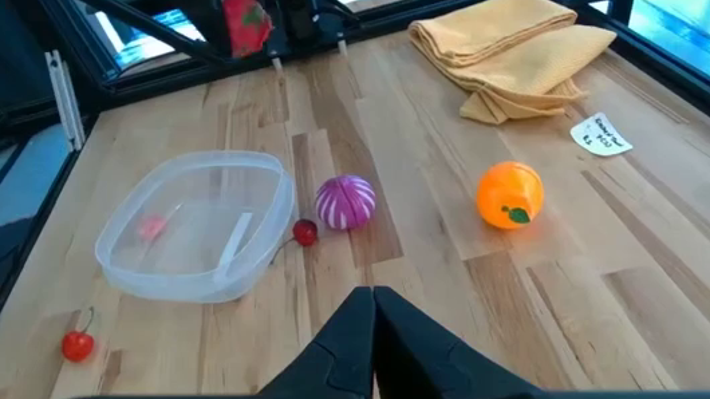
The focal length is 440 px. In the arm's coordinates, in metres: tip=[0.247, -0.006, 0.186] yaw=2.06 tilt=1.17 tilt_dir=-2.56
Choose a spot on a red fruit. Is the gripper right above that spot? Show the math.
Red fruit: at (304, 229)
Where the gripper would land: below the image
Error right in the image ≈ -0.079 m
Error up in the image ≈ 0.227 m
Image right, in the arm's axes = (cos(yaw), sin(yaw)) = (cos(2.06), sin(2.06)) = (-0.470, 0.883)
Image up, in the arm's axes = (-sin(yaw), cos(yaw)) = (-0.883, -0.470)
Move = error right × image right + error up × image up = -0.079 × (-0.470, 0.883) + 0.227 × (-0.883, -0.470) = (-0.163, -0.176) m
Target = tip + move = (0.247, -0.006) + (-0.163, -0.176) = (0.084, -0.182) m
Length of the move = √((-0.163)² + (-0.176)²) = 0.240 m
Lined up (within 0.02 m)? 0.240 ≥ 0.02, so no
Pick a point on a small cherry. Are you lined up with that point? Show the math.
Small cherry: at (78, 342)
Where the gripper would land: below the image
Error right in the image ≈ -0.273 m
Error up in the image ≈ 0.130 m
Image right, in the arm's axes = (cos(yaw), sin(yaw)) = (cos(2.06), sin(2.06)) = (-0.470, 0.883)
Image up, in the arm's axes = (-sin(yaw), cos(yaw)) = (-0.883, -0.470)
Move = error right × image right + error up × image up = -0.273 × (-0.470, 0.883) + 0.130 × (-0.883, -0.470) = (0.014, -0.302) m
Target = tip + move = (0.247, -0.006) + (0.014, -0.302) = (0.261, -0.308) m
Length of the move = √(0.014² + (-0.302)²) = 0.302 m
Lined up (within 0.02 m)? 0.302 ≥ 0.02, so no
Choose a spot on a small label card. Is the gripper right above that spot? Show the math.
Small label card: at (596, 135)
Where the gripper would land: below the image
Error right in the image ≈ 0.213 m
Error up in the image ≈ 0.314 m
Image right, in the arm's axes = (cos(yaw), sin(yaw)) = (cos(2.06), sin(2.06)) = (-0.470, 0.883)
Image up, in the arm's axes = (-sin(yaw), cos(yaw)) = (-0.883, -0.470)
Move = error right × image right + error up × image up = 0.213 × (-0.470, 0.883) + 0.314 × (-0.883, -0.470) = (-0.377, 0.040) m
Target = tip + move = (0.247, -0.006) + (-0.377, 0.040) = (-0.130, 0.034) m
Length of the move = √((-0.377)² + 0.040²) = 0.379 m
Lined up (within 0.02 m)? 0.379 ≥ 0.02, so no
